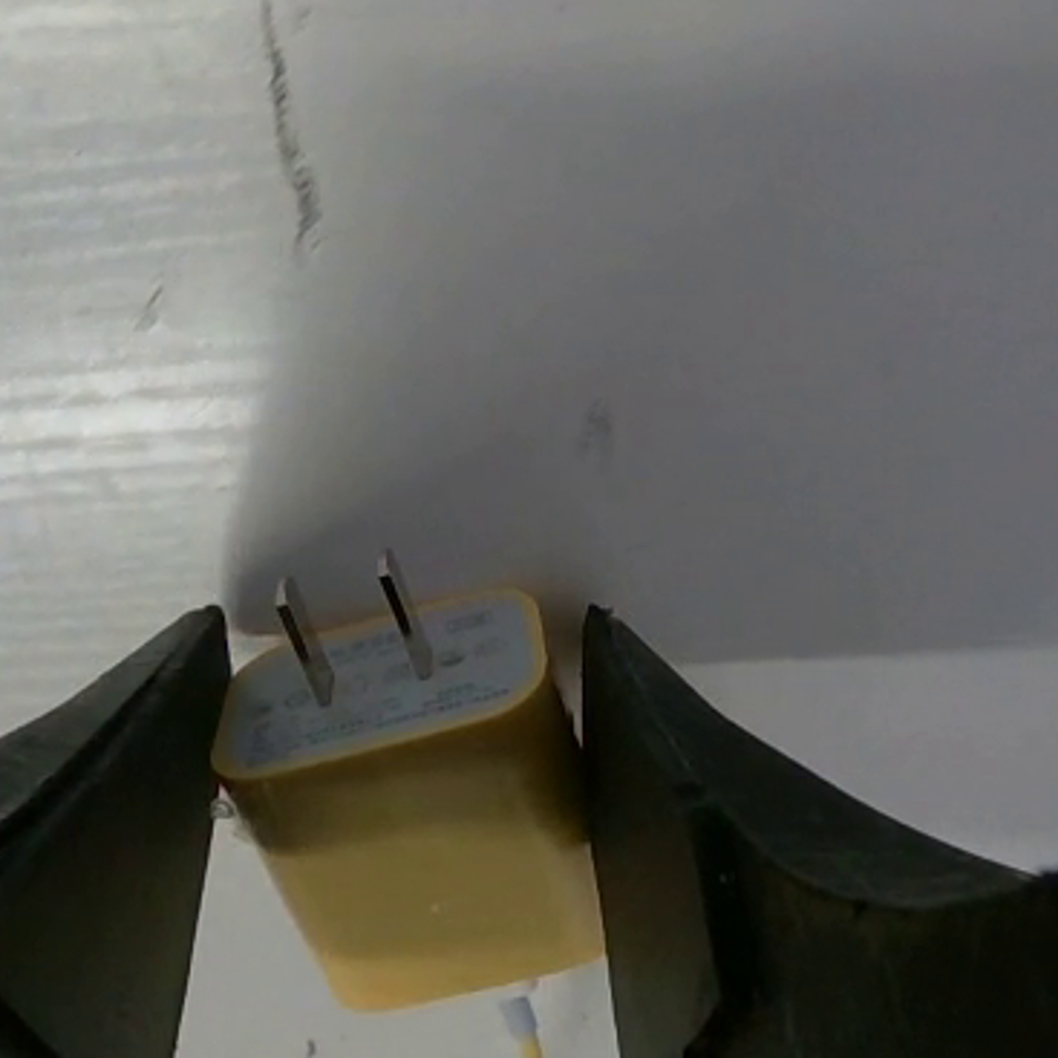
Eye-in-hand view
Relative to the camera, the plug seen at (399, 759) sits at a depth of 120 millimeters.
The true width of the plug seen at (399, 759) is 37 millimeters.
